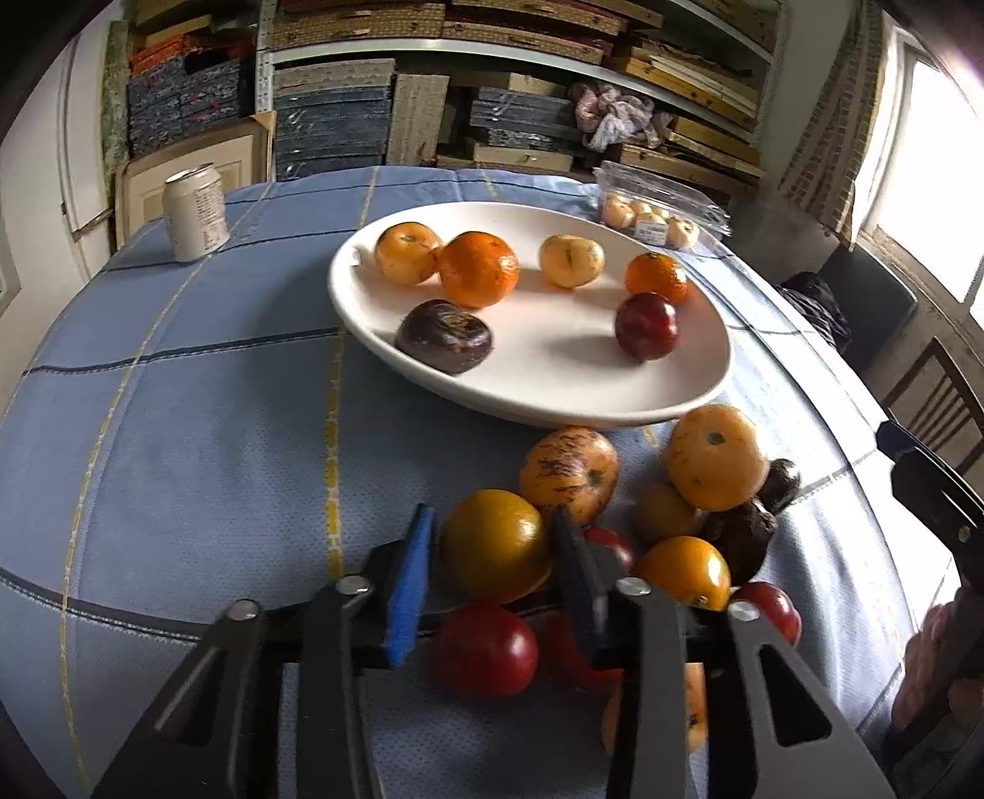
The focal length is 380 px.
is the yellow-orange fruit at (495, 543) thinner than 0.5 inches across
no
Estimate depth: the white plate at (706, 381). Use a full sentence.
Measured from the camera, the white plate at (706, 381) is 18.1 centimeters away.
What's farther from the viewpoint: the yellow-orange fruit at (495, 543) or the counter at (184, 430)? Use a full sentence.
Comparing how far the yellow-orange fruit at (495, 543) and the counter at (184, 430) are from the camera, the farther is the counter.
